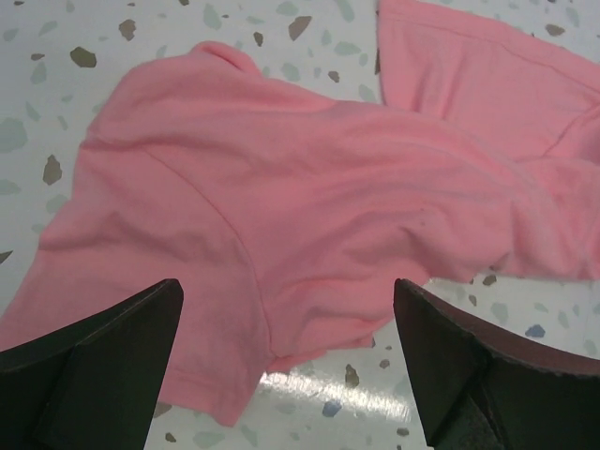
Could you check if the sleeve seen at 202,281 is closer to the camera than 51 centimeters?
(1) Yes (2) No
(1) Yes
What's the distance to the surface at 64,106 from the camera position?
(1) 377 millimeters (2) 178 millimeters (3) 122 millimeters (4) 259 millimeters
(4) 259 millimeters
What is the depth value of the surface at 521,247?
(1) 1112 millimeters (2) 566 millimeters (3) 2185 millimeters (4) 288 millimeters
(4) 288 millimeters
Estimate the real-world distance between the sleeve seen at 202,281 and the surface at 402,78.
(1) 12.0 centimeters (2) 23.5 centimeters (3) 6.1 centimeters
(2) 23.5 centimeters
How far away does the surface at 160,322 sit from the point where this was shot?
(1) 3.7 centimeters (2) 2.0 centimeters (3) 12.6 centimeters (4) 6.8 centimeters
(3) 12.6 centimeters
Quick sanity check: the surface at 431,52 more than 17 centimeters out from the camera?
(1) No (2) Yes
(2) Yes
